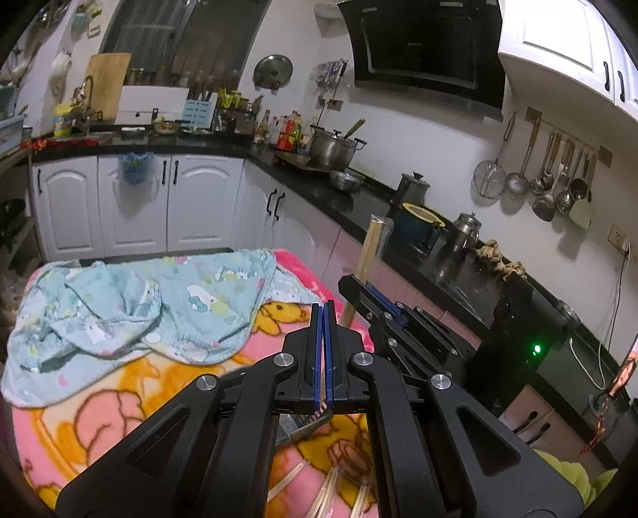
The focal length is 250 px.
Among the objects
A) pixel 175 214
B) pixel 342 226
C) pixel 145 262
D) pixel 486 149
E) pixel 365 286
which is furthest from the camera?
pixel 175 214

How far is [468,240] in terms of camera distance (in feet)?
2.357

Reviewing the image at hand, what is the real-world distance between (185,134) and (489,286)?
171.0 cm

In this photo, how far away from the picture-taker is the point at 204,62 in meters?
1.212

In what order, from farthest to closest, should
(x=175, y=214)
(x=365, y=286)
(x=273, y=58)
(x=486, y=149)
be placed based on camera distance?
1. (x=273, y=58)
2. (x=175, y=214)
3. (x=486, y=149)
4. (x=365, y=286)

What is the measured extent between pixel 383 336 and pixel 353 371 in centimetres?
7.5

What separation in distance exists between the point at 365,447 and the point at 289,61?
208.4cm

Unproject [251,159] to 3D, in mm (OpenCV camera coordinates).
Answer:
(-348, -487, 1182)

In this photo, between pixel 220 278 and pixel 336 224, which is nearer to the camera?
pixel 220 278

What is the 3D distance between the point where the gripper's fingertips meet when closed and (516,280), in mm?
144

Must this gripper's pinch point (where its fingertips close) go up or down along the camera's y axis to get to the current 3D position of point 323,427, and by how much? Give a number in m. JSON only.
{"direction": "down", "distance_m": 0.245}

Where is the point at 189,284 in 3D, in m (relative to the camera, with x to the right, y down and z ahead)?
(-0.266, 0.064, 0.455)

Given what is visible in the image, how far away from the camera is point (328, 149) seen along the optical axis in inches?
42.63

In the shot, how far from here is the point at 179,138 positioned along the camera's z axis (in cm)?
110.0

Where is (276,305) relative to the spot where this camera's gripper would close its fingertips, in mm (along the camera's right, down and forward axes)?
(-94, 81, 411)

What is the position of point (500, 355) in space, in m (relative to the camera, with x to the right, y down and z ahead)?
(0.100, 0.056, 0.099)

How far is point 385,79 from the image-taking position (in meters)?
1.019

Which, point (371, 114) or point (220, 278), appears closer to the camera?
point (220, 278)

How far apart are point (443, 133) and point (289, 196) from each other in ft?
2.540

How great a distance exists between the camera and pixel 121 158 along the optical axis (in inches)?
31.82

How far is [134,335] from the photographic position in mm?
306

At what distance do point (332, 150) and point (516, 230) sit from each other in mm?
889

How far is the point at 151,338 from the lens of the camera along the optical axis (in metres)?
0.332

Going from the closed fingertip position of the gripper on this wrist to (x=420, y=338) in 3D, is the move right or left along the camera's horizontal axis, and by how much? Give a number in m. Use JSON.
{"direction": "right", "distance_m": 0.082}

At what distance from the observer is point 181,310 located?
392 mm

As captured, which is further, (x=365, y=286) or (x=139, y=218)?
(x=139, y=218)

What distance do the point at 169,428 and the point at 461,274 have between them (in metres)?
0.685
